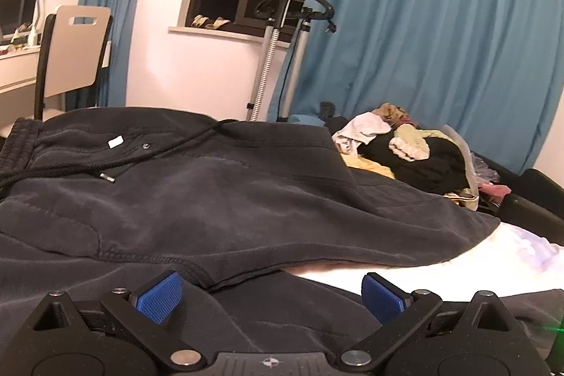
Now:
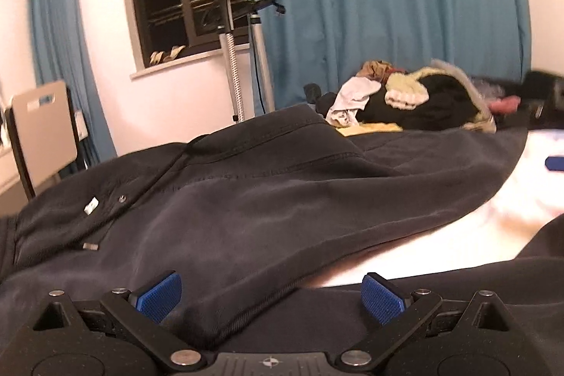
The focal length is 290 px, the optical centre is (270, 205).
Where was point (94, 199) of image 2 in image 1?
[119, 137]
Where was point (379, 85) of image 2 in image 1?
[389, 128]
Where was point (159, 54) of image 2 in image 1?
[203, 18]
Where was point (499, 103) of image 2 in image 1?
[490, 186]
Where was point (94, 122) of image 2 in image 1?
[118, 57]
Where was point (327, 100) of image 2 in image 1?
[337, 123]
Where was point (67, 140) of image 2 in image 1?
[91, 65]
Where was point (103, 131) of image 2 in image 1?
[122, 69]
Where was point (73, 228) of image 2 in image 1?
[93, 154]
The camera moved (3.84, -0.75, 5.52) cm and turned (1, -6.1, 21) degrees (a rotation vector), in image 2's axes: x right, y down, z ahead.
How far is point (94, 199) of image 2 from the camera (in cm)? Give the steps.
In image 1: (119, 137)
Lens distortion: too large to triangulate
Depth by eye ≈ 33.8 cm
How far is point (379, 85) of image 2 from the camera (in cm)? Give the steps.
In image 1: (389, 128)
Lens distortion: too large to triangulate
Depth by eye ≈ 105.9 cm
